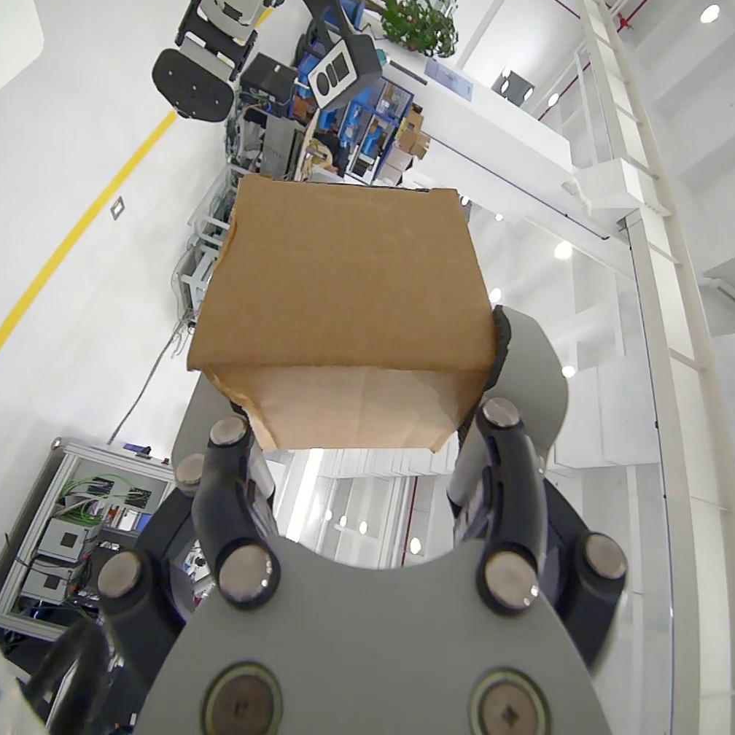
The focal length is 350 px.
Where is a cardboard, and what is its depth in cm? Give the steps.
Pixel: (346, 324)
Opposite edges: (202, 308), (493, 328)
Apparent span = √((493 - 202)² + (328 - 308)²) = 292 px
Actual span ≈ 7.9 cm
Depth = focal length × actual span / apparent span = 350 × 7.9 / 292 = 9.5 cm
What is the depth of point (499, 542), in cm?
6.3
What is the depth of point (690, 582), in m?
2.172
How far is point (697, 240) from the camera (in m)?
3.529
